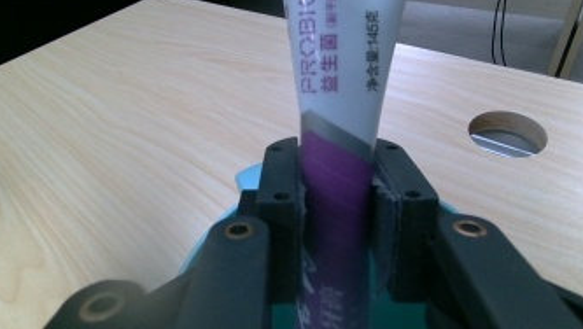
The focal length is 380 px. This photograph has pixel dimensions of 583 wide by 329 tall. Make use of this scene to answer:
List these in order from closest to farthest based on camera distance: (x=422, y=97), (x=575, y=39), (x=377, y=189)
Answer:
(x=377, y=189)
(x=422, y=97)
(x=575, y=39)

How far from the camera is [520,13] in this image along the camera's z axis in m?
1.18

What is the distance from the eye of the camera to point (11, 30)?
31.06 inches

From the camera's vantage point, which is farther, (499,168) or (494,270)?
(499,168)

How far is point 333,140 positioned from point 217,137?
0.789ft

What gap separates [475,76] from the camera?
1.030ft

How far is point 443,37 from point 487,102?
1301 millimetres

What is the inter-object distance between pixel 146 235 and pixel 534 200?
239 mm

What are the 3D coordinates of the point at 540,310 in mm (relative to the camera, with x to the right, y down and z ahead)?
(32, 19, 50)

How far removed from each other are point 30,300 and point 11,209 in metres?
0.10

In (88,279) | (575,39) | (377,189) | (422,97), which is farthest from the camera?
(575,39)

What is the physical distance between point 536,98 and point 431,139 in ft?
0.30

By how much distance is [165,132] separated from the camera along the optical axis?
1.067 ft

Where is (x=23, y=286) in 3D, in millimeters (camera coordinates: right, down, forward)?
(-162, 73, 235)

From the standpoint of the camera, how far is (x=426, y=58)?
1.129 ft

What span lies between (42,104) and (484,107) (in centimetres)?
42.3

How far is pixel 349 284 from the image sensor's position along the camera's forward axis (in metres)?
0.08

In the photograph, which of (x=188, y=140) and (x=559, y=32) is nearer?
(x=188, y=140)

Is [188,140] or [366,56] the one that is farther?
[188,140]

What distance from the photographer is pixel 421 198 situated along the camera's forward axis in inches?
2.91

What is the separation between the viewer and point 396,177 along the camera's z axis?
83 millimetres

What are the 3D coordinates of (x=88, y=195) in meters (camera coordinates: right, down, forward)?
(-0.150, 0.022, 0.284)

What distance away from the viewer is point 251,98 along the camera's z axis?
1.121 ft
